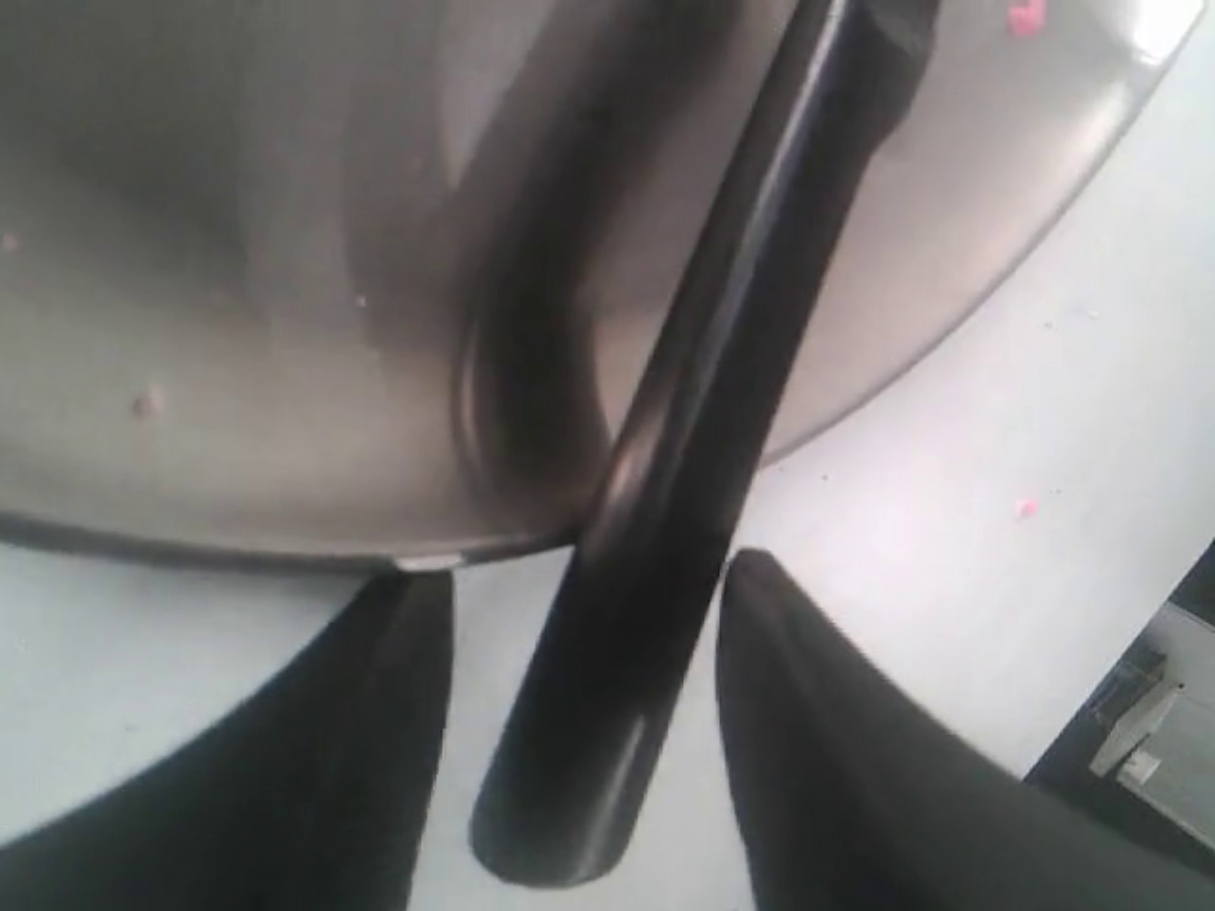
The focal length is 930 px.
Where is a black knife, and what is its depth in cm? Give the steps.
Position in the image: (724, 380)
Opposite edges: (633, 407), (761, 455)
Size in the image = sqrt((761 - 633)**2 + (455 - 407)**2) = 137 px
Actual size ~ 1.7 cm
Depth = focal length * actual size / size in the image = 930 * 1.7 / 137 = 11.5 cm
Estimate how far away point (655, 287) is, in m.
0.129
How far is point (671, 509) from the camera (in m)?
0.112
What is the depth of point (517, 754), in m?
0.116
